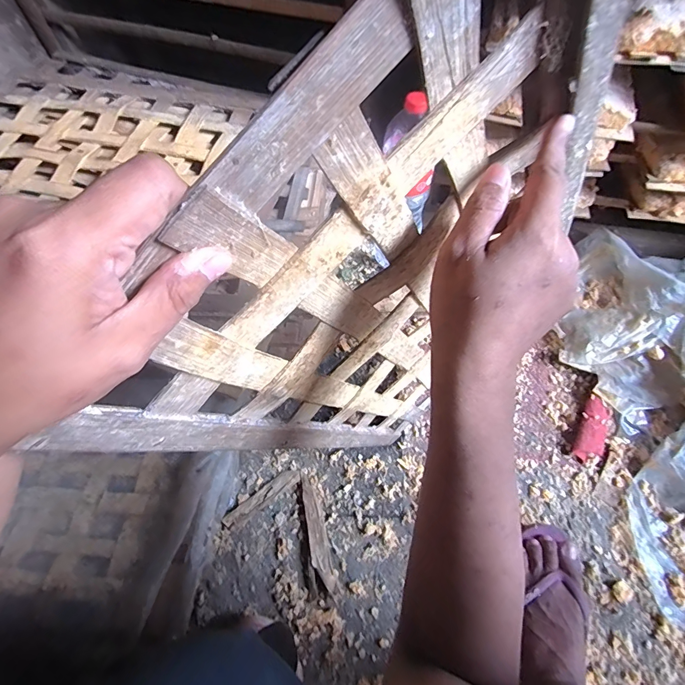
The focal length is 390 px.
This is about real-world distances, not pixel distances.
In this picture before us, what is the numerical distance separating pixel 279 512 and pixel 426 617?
1.233ft

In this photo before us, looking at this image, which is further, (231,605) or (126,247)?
(231,605)

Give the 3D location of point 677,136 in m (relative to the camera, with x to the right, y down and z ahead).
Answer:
(0.506, -0.311, 0.590)

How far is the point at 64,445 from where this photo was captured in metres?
0.196

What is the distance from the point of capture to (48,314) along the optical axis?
0.406 ft

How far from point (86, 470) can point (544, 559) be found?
0.653m

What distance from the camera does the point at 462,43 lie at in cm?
16.5

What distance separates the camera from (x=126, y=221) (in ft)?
0.422

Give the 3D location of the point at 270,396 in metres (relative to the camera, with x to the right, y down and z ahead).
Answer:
(-0.053, 0.040, 0.288)

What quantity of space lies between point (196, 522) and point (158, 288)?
0.465 m

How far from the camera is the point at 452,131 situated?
0.672 feet

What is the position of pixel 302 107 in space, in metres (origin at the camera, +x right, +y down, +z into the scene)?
(-0.015, -0.086, 0.143)

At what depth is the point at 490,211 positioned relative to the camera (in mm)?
212

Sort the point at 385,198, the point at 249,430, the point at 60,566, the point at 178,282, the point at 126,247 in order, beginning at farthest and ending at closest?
the point at 60,566 > the point at 249,430 > the point at 385,198 > the point at 178,282 > the point at 126,247

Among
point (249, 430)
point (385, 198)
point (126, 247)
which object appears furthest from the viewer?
point (249, 430)

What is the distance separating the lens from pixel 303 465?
24.79 inches

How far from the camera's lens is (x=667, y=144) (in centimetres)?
59.9

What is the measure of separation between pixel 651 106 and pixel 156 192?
78.1 cm

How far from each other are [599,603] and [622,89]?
726 mm

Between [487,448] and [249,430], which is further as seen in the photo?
[249,430]

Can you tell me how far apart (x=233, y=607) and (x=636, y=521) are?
606mm

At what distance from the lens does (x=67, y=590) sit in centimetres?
48.4

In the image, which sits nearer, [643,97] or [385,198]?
[385,198]
